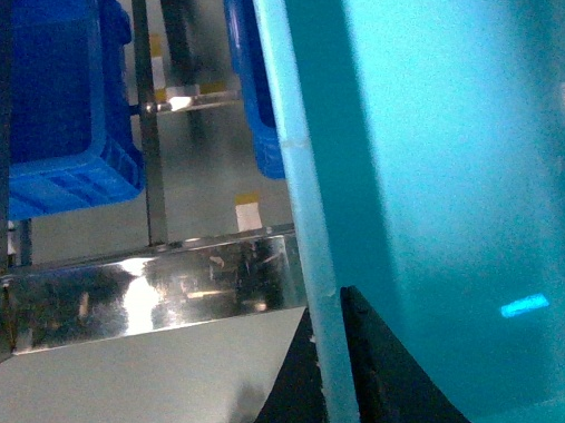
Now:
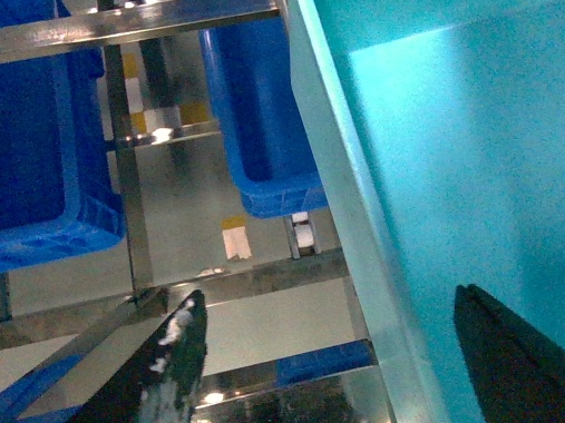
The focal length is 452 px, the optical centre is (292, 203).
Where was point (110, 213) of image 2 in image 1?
[131, 164]
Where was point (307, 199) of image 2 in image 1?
hidden
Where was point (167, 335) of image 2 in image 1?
on the gripper
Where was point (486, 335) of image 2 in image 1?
on the gripper
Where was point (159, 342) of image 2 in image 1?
on the gripper
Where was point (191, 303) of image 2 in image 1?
on the gripper
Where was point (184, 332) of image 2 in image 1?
on the gripper
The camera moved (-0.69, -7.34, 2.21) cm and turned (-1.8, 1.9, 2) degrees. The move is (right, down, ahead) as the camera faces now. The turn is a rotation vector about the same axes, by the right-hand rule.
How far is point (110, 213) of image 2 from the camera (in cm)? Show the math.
In image 1: (131, 164)
Lens distortion: small
Corrected for the turn = (131, 164) rotated by (1.8, -1.9, -2) degrees = (112, 155)
Disparity in y = 155 - 213 = -58 px
Pixels from centre = 155 - 203 = -48 px
Depth = (focal length × move down - pixels from centre × move ahead) / disparity = (452 × (-7.34) - (-48) × 2.21) / (-58) = (-3317.68 - (-106.08)) / (-58) = -3211.6 / (-58) = 55.4 cm
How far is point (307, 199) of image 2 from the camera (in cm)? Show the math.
In image 1: hidden, so can't triangulate
Depth by eye ≈ 49.3 cm
